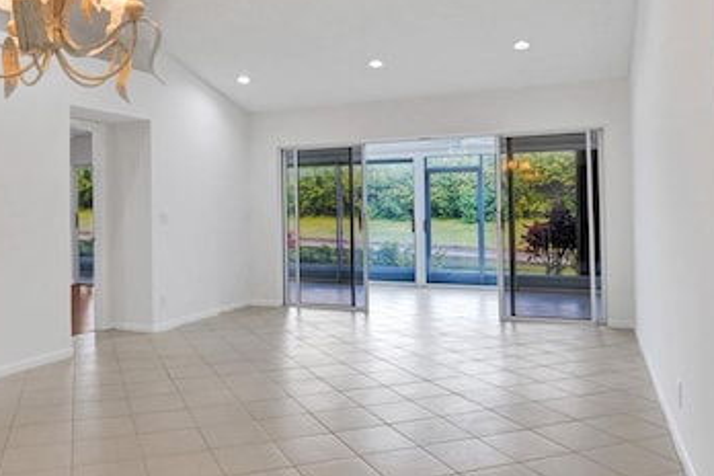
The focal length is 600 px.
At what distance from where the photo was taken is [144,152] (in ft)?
20.8

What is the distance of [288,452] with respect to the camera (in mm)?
3399

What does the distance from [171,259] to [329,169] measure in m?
2.54

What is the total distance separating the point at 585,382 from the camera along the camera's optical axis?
4.95 m

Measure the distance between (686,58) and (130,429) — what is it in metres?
3.54

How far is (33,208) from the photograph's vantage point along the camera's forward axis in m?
4.91

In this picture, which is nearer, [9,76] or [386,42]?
[9,76]

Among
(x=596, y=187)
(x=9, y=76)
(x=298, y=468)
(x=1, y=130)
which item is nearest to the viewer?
(x=9, y=76)

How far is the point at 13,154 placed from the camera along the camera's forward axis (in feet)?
15.4

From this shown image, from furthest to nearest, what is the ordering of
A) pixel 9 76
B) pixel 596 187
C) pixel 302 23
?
pixel 596 187 → pixel 302 23 → pixel 9 76

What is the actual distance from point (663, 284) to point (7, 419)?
13.9 ft

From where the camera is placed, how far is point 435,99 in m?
7.57

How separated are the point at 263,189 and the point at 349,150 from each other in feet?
4.40

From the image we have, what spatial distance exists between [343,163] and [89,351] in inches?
159

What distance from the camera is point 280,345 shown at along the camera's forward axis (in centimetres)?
600

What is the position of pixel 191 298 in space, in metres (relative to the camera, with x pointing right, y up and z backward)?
(-2.04, -0.73, -7.11)

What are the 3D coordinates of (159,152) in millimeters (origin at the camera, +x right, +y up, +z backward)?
(-2264, 968, -6454)

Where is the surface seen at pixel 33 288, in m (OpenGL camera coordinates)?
(-2.86, -0.45, -4.93)

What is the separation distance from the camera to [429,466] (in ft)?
10.8

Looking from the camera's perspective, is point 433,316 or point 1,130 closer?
point 1,130

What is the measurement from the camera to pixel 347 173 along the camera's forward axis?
8.01 m

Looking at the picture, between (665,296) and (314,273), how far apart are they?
499cm

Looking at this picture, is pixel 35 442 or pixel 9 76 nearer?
pixel 9 76
